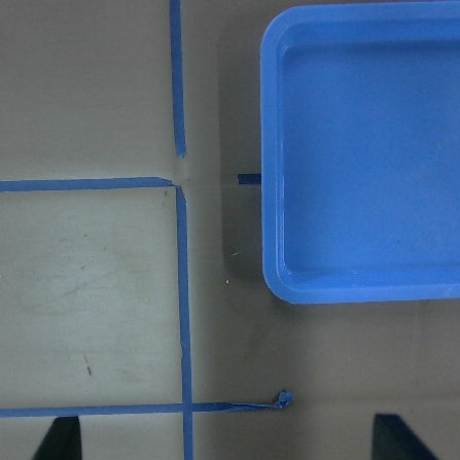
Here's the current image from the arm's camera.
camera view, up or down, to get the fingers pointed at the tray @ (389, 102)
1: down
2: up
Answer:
2
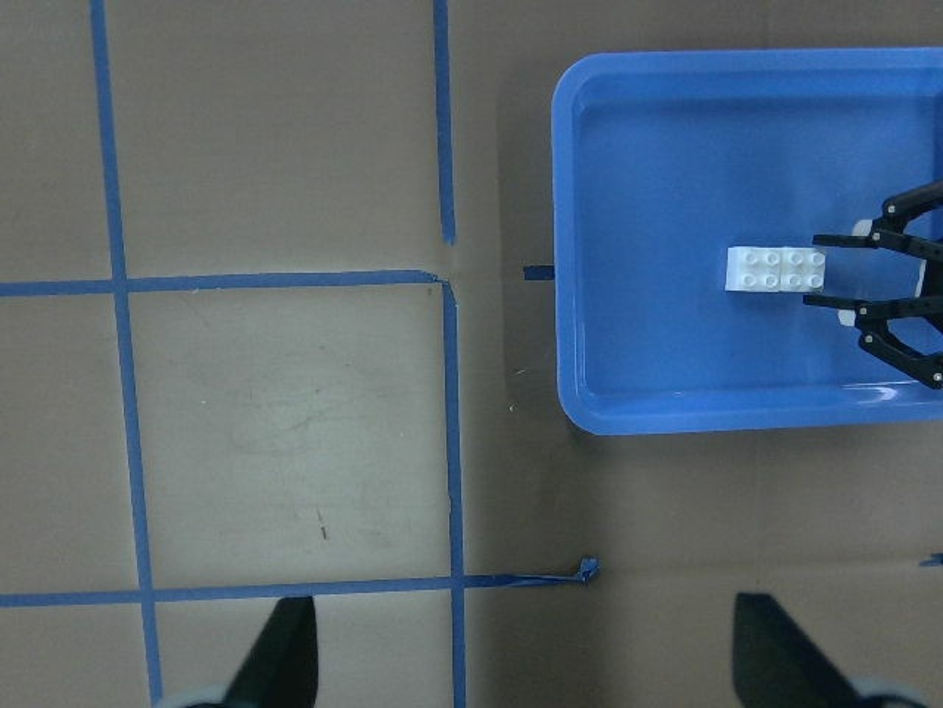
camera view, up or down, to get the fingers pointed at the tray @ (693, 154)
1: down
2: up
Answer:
2
